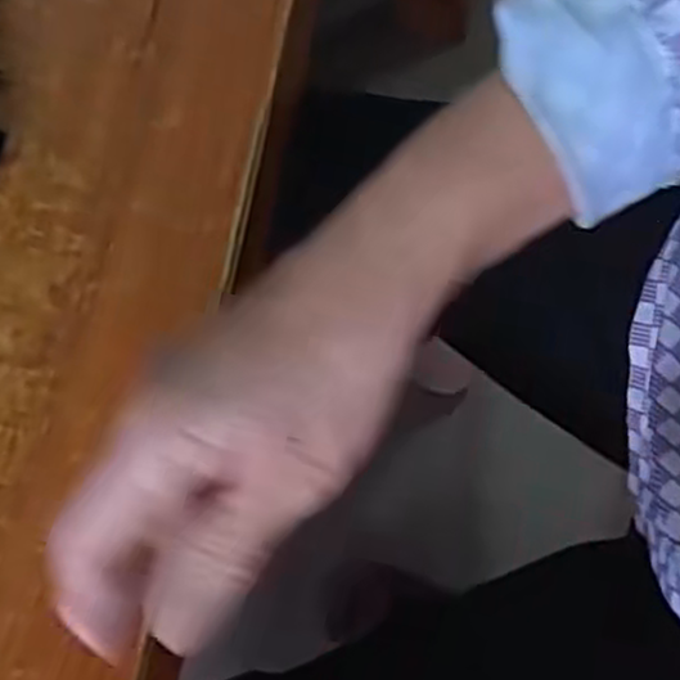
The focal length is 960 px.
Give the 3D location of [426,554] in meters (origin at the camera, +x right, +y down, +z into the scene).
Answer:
(0.088, 0.208, 0.967)

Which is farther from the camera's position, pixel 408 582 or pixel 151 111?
pixel 408 582

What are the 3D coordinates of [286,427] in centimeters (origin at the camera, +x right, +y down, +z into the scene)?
(-1.3, 2.3, 27.1)

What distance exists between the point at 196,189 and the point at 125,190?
0.106ft

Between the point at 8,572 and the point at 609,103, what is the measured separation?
0.256 m

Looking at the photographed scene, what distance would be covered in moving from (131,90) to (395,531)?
63.0 cm

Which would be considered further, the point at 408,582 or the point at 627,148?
the point at 408,582

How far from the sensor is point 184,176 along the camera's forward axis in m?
0.409

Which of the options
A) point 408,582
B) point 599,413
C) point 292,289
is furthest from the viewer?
point 408,582

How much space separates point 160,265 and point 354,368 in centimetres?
15.1

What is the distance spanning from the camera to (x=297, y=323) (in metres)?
0.266

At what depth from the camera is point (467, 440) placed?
38.69 inches

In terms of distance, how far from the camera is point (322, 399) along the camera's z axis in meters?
0.271

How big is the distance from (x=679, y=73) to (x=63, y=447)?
250mm

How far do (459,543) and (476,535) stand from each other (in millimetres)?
18

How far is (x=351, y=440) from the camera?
27.8 cm

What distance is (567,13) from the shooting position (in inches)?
10.42

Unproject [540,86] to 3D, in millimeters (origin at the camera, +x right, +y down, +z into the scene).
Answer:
(57, -72, 264)

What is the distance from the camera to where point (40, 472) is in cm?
37.1

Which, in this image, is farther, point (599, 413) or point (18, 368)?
point (599, 413)

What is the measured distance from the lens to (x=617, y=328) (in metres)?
0.512

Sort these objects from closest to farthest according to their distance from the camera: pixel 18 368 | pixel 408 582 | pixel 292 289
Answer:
pixel 292 289 < pixel 18 368 < pixel 408 582

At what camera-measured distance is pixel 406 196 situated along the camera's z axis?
0.877 feet
